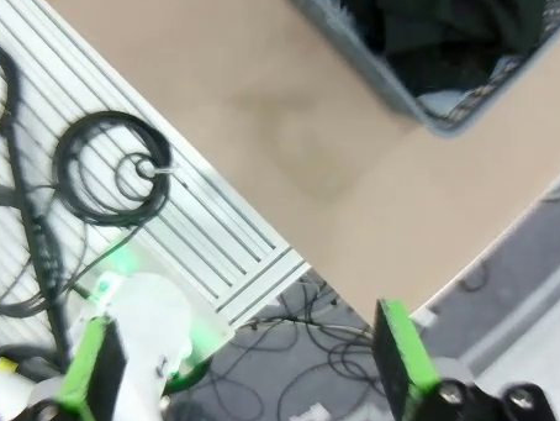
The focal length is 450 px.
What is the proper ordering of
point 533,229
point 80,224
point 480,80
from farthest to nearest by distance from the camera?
point 533,229
point 80,224
point 480,80

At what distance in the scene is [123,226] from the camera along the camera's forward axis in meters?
0.637

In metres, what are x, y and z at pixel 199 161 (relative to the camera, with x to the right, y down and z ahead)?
(-0.113, -0.069, 0.623)

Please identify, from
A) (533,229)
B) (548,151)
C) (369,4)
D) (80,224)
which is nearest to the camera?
(369,4)

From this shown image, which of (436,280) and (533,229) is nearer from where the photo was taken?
(436,280)

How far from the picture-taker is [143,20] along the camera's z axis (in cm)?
44.4

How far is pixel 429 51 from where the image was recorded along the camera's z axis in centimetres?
34.3

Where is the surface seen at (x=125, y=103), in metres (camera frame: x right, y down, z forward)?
(-0.219, -0.154, 0.603)

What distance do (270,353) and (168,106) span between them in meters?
1.241

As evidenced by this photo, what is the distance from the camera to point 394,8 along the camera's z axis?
0.305 metres

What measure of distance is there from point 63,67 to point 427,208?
0.536 metres

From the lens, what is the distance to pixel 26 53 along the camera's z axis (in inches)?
22.66

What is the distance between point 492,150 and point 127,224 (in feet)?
1.662

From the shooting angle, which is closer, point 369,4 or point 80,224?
point 369,4

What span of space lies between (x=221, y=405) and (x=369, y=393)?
56.9 cm

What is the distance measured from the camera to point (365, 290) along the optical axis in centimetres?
53.0

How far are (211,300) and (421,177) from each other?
36.8 centimetres

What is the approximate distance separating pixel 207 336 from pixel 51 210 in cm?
31.6

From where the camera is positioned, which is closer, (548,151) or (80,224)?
(548,151)

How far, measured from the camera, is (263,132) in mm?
481

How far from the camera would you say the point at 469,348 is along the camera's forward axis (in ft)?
5.174

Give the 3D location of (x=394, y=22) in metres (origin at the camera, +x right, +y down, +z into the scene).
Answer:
(0.087, -0.141, 0.312)

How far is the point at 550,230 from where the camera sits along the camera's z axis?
4.805 ft
